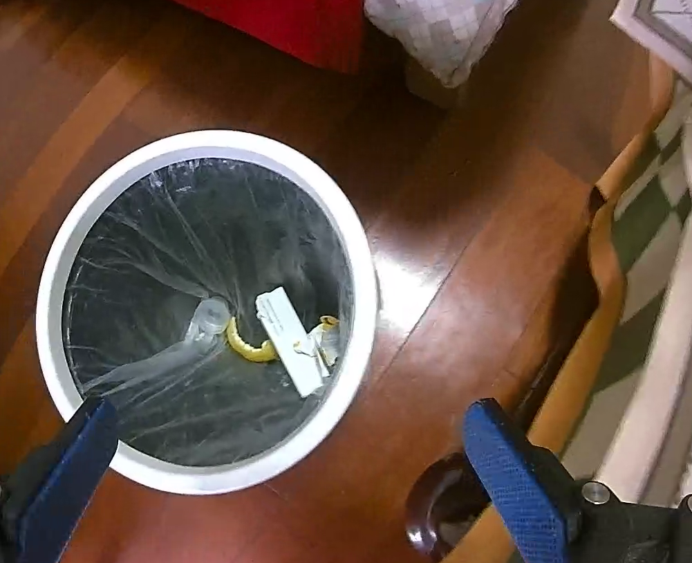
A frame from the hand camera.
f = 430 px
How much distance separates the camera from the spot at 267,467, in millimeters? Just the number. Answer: 233
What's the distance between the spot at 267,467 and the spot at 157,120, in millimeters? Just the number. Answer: 607
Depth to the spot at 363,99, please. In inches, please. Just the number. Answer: 23.8
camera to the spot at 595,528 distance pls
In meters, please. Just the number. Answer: 0.058
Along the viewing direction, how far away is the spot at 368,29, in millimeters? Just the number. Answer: 435
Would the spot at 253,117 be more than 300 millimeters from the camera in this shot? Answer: yep
